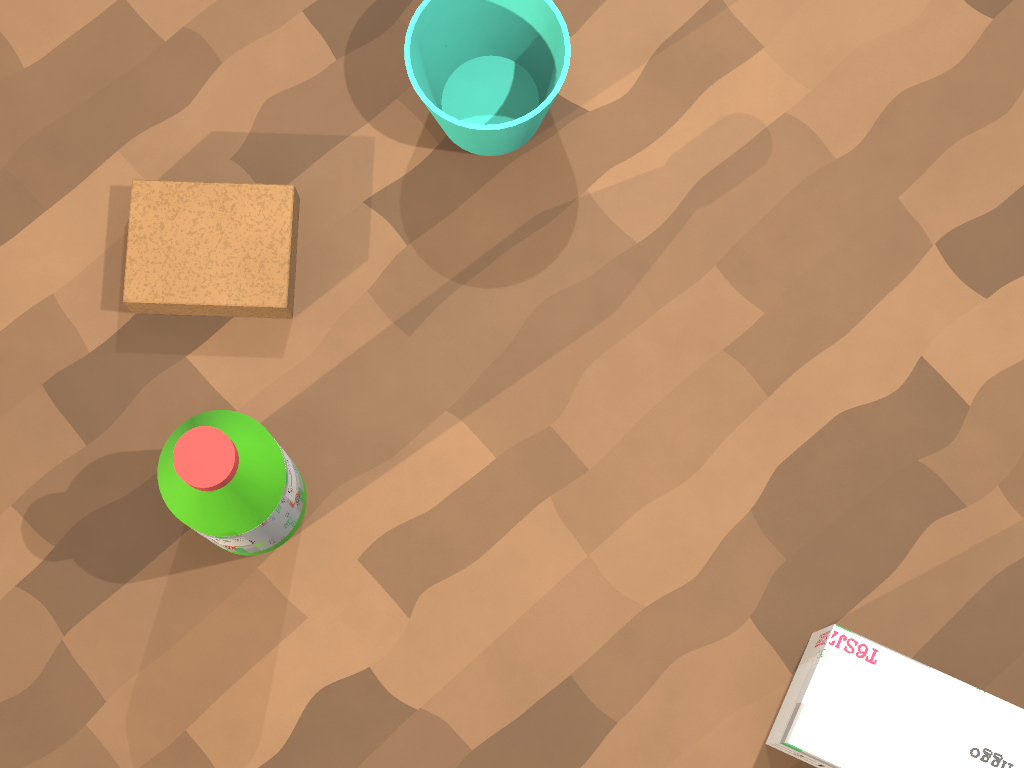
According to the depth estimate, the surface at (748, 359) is 110 cm from the camera.
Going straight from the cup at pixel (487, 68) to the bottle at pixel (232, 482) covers 32 cm.
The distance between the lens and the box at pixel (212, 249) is 109 cm.
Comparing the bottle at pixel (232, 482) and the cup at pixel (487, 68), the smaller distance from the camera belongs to the bottle.
